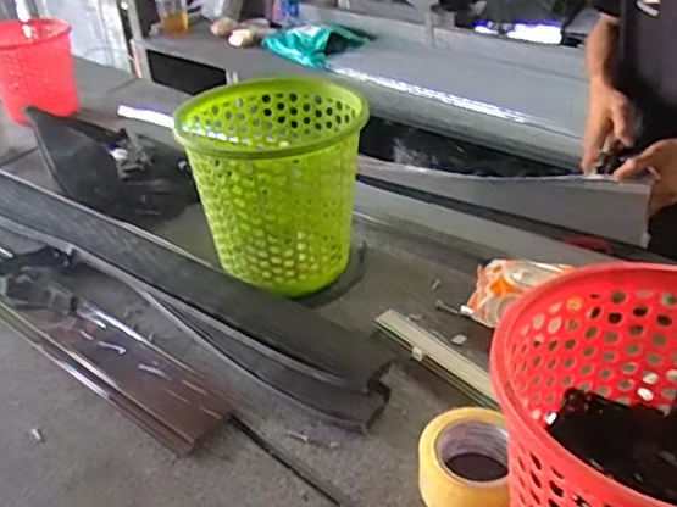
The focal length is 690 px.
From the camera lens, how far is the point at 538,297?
53.6 centimetres

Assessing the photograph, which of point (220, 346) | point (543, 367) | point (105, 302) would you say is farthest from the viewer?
point (105, 302)

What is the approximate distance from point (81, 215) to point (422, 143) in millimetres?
1265

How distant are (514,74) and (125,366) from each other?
1.582m

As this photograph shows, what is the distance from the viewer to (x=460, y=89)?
6.906 feet

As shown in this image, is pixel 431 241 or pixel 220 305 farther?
pixel 431 241

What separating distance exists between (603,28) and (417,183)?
429 mm

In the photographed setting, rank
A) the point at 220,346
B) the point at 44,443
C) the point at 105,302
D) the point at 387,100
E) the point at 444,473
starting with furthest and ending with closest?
the point at 387,100, the point at 105,302, the point at 220,346, the point at 44,443, the point at 444,473

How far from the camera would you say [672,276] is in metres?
0.555

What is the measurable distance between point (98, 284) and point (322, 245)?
1.106 feet

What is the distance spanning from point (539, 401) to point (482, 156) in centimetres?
150.9

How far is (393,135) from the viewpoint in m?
2.264

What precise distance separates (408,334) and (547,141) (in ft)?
2.852

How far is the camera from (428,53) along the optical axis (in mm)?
2081

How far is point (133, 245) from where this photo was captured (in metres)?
1.034

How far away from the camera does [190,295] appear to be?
92.6 cm

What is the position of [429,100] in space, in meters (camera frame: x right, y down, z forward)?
(0.243, -0.406, 1.821)

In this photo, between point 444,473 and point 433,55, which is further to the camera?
point 433,55

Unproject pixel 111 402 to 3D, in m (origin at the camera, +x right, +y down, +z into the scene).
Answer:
(-0.260, 0.171, 0.785)

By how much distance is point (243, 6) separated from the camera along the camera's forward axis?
2.552 metres

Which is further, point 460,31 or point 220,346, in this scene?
point 460,31

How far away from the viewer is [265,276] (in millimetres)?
922

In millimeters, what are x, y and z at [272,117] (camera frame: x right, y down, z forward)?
(-97, -201, 1012)
